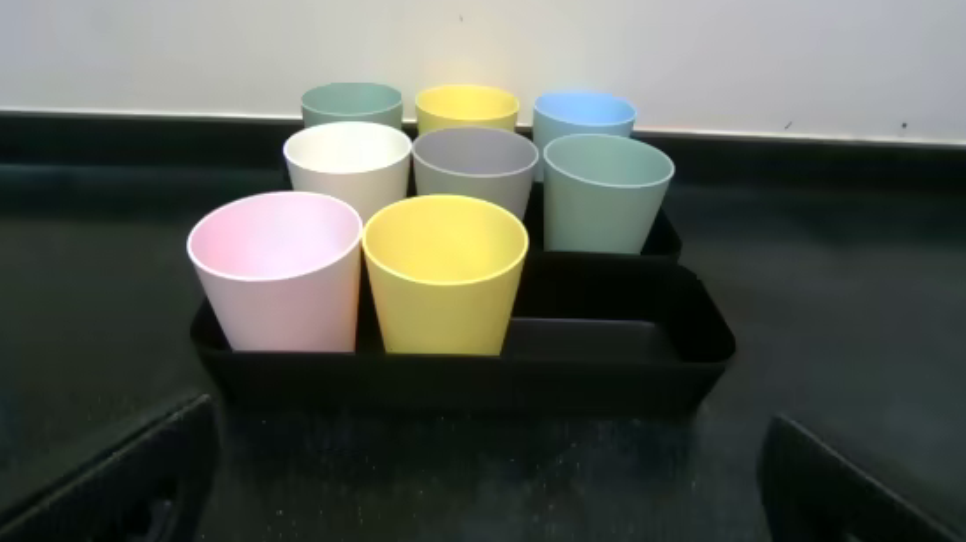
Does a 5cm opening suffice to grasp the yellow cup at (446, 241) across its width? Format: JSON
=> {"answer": false}
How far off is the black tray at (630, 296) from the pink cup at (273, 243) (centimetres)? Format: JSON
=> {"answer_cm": 19.9}
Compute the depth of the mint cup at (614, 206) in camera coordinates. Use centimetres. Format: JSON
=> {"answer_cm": 32.2}
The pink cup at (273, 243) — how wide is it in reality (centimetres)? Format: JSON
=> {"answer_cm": 6.7}
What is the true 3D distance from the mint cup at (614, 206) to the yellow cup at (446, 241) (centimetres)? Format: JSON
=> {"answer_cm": 10.1}
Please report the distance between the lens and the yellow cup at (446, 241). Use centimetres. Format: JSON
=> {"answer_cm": 29.3}
